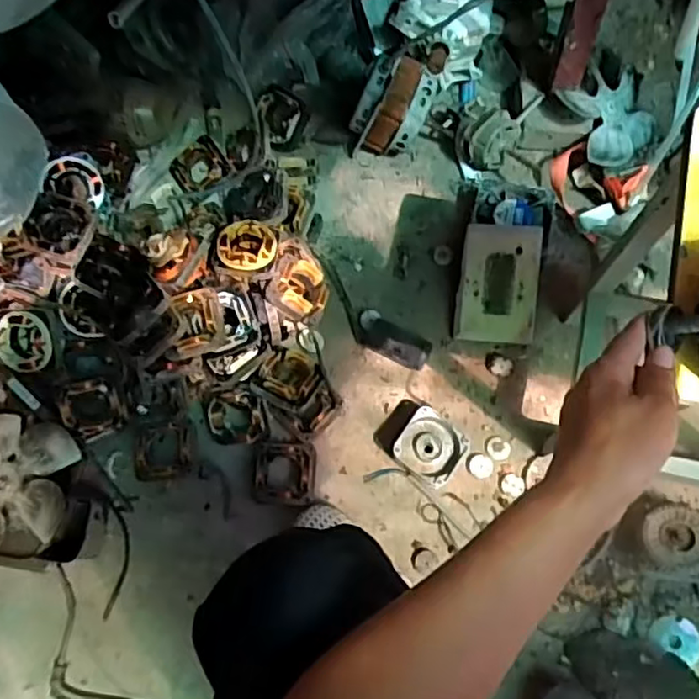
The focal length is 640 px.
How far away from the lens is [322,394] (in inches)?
34.29

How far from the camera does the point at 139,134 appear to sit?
958mm

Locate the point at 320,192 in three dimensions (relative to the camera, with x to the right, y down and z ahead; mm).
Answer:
(-45, -240, 972)

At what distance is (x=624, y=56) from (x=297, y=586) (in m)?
1.019

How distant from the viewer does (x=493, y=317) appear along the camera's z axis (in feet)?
2.882

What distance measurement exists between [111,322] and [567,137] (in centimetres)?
69.4

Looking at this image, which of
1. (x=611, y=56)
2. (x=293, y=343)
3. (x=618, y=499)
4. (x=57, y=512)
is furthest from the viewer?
(x=611, y=56)

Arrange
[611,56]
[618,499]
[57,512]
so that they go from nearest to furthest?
[618,499] < [57,512] < [611,56]

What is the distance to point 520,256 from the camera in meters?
0.864

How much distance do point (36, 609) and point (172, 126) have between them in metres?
0.722

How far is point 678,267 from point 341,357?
0.520 metres

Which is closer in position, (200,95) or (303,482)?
(303,482)

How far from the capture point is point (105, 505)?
2.758ft

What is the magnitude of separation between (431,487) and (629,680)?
313 millimetres

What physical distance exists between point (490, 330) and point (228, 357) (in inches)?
14.14

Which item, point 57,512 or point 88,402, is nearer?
point 57,512

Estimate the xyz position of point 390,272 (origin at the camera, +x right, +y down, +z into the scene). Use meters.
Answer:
(0.061, -0.113, 0.939)

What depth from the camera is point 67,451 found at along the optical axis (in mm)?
811

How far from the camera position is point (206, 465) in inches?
34.16

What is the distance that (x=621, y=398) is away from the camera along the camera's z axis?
1.203 ft

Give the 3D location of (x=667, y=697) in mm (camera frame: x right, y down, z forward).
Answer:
(362, 397, 726)

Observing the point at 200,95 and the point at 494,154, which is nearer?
the point at 494,154

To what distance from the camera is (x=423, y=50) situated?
920 mm
